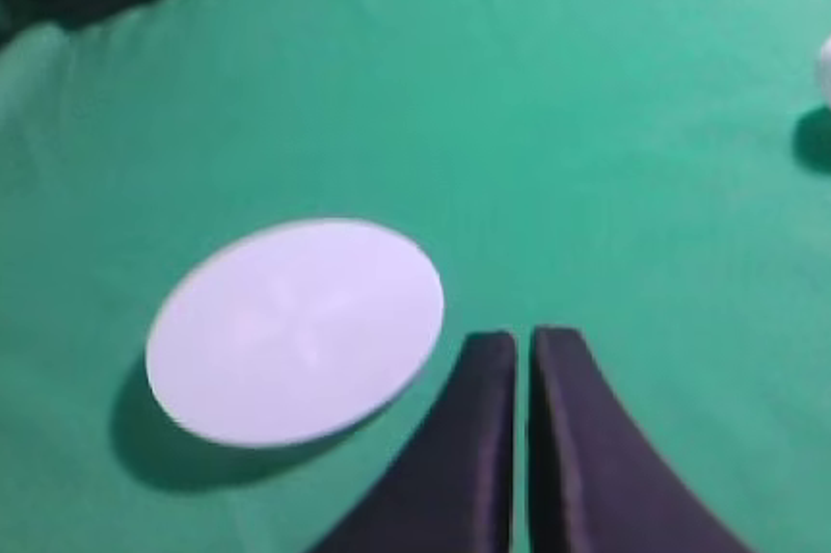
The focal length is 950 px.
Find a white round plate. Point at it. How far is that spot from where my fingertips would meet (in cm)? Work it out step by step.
Where the fingertips would meet: pixel (527, 401), depth ≈ 12.0 cm
White round plate: pixel (294, 330), depth ≈ 38.3 cm
Forward = object depth - fingertip depth = 38.3 - 12.0 = 26.3 cm
Right of the fingertips ≈ -8.9 cm
Down from the fingertips ≈ 4.0 cm
Distance = √(forward² + right² + down²) = √(26.3² + (-8.9)² + 4.0²) = 28.1 cm
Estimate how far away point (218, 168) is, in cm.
50.4
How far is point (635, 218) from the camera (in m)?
0.396
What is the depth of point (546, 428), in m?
0.092
